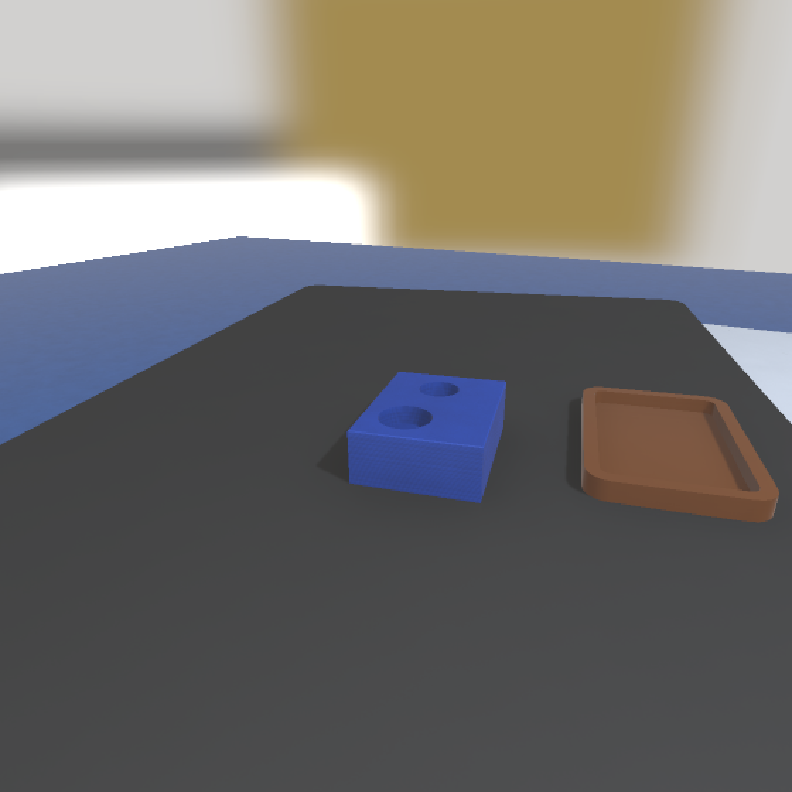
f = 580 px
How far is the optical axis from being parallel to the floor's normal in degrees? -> 68 deg
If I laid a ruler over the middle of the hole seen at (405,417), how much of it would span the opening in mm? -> 26 mm
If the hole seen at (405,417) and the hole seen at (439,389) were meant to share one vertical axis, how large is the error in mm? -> 40 mm
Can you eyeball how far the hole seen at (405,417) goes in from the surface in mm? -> 10 mm
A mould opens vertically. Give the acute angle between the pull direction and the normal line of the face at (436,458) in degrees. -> 90 deg
